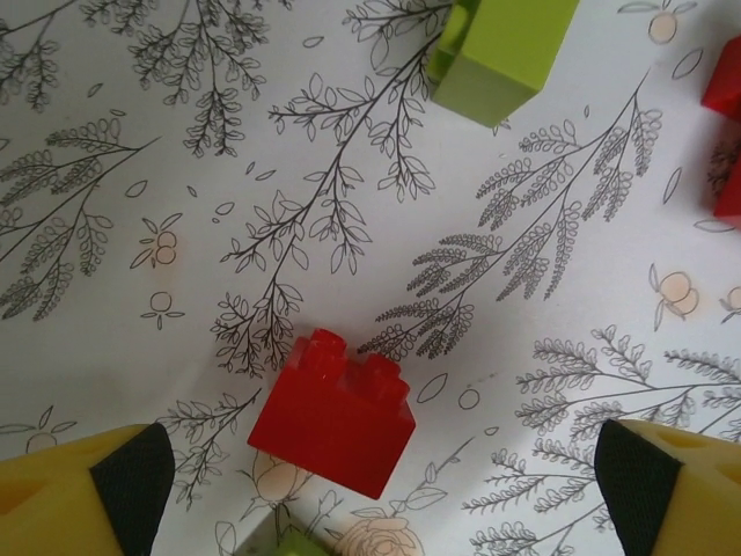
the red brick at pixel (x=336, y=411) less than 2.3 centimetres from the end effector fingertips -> yes
